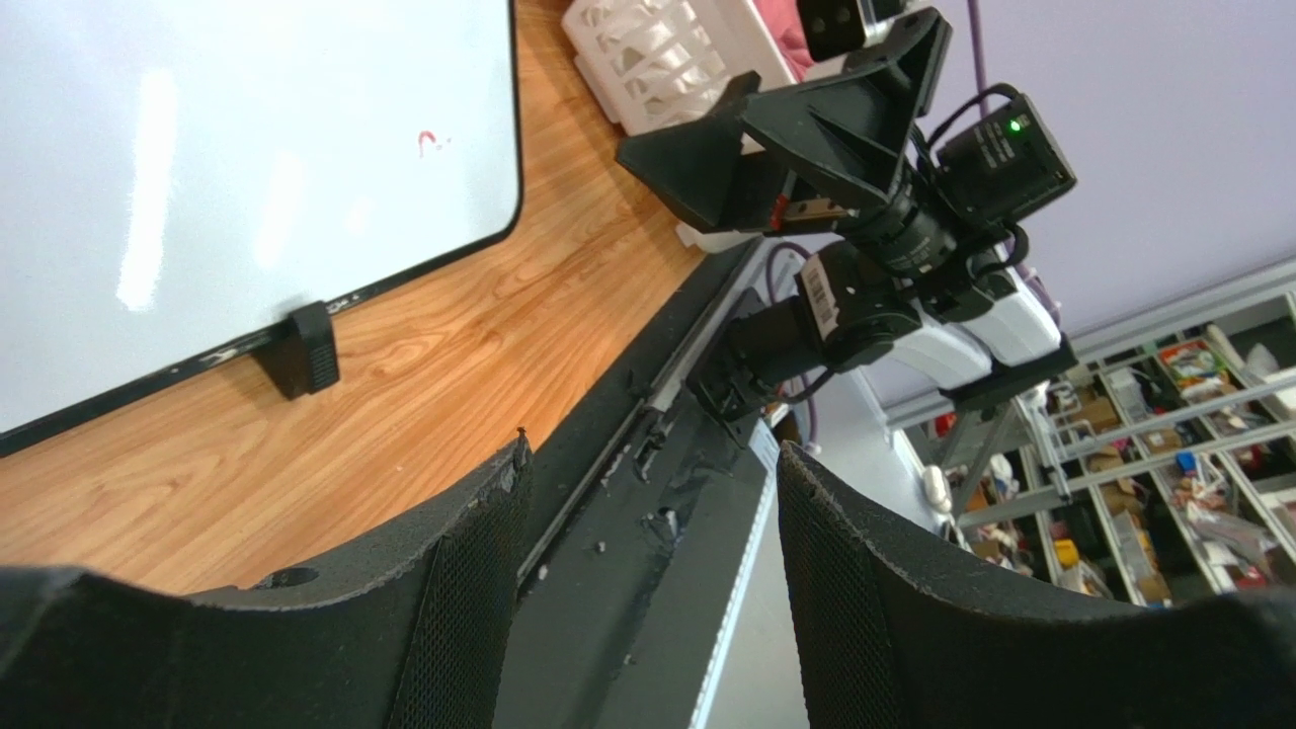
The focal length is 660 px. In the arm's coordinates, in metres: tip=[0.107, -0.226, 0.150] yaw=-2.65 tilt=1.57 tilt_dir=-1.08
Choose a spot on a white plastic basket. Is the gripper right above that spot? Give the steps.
White plastic basket: at (663, 49)
Going straight down, the gripper lands at: (327, 597)
Offset right in the image ≈ 0.075 m
Offset up in the image ≈ 0.418 m
Image right, in the arm's axes = (cos(yaw), sin(yaw)) = (cos(-2.65), sin(-2.65)) = (-0.882, -0.472)
Image up, in the arm's axes = (-sin(yaw), cos(yaw)) = (0.472, -0.882)
Move = offset right · image right + offset up · image up = 0.075 · (-0.882, -0.472) + 0.418 · (0.472, -0.882) = (0.131, -0.404) m
Goal = tip + move = (0.107, -0.226) + (0.131, -0.404) = (0.238, -0.630) m
Length of the move = √(0.131² + (-0.404)²) = 0.425 m
Lined up (within 0.02 m)? 0.425 ≥ 0.02, so no
